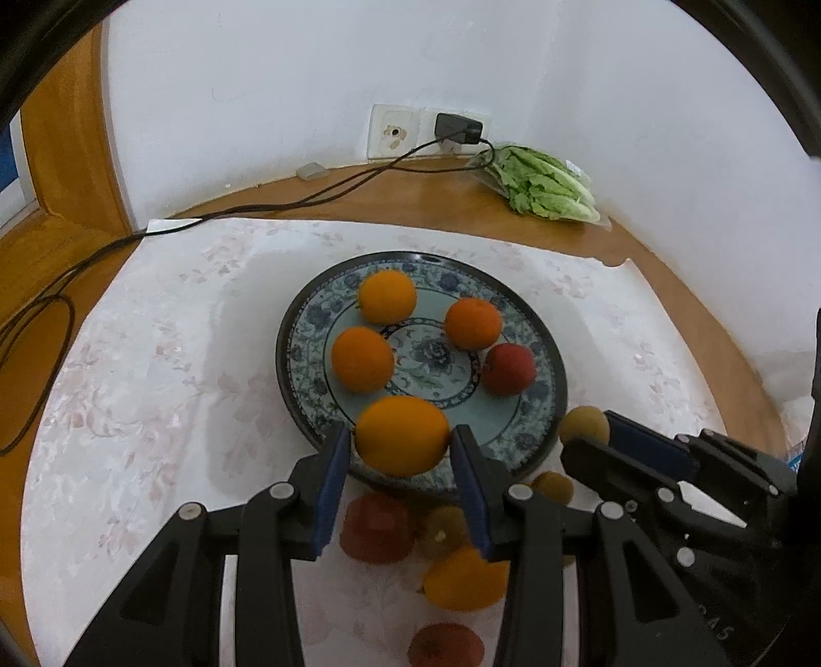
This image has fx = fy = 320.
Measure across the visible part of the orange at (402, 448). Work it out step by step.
True size ≈ 3.2 cm
Edge pixels: (402, 395), (402, 477)
Apparent size = 477 - 395 = 82 px
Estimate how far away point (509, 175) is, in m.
0.379
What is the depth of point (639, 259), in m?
0.400
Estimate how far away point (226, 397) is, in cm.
15.6
